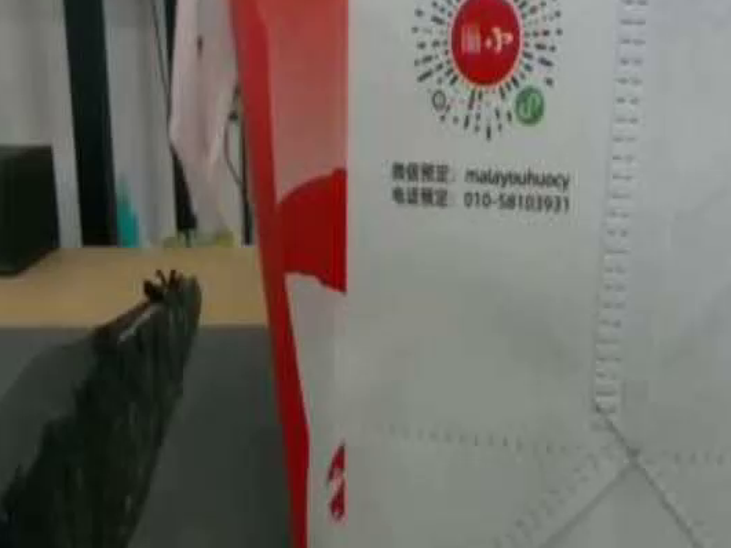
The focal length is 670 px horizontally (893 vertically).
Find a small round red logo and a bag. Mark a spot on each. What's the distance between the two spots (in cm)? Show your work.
Small round red logo: at (485, 25), depth ≈ 21.8 cm
Bag: at (581, 66), depth ≈ 21.7 cm
Gap across the image ≈ 3.3 cm
Depth gap = 21.8 - 21.7 = 0.1 cm
Distance = sqrt(gap across the image^2 + depth gap^2) = sqrt(3.3^2 + 0.1^2) = 3.3 cm
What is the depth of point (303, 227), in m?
0.237
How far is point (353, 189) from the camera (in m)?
0.229
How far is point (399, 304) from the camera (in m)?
0.230
